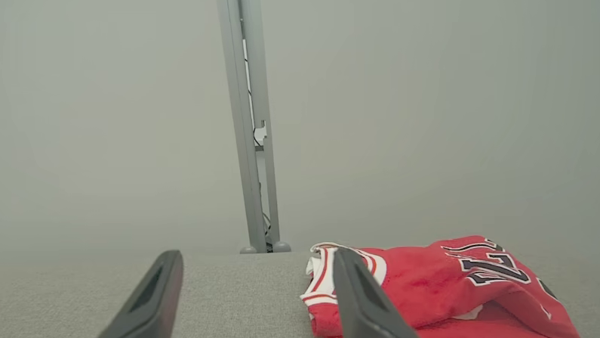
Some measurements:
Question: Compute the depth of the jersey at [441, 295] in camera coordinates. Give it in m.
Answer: Approximately 0.302 meters.

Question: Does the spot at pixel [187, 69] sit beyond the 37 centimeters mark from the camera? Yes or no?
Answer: yes

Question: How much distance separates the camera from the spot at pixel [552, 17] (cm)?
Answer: I'd estimate 70.1 centimeters.

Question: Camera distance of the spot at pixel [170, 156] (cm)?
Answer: Estimated at 72.7 centimeters.

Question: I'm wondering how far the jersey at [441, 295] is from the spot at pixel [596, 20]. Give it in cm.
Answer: The distance is about 65.0 centimeters.

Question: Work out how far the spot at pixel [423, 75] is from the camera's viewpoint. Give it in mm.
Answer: I'd estimate 717 millimeters.

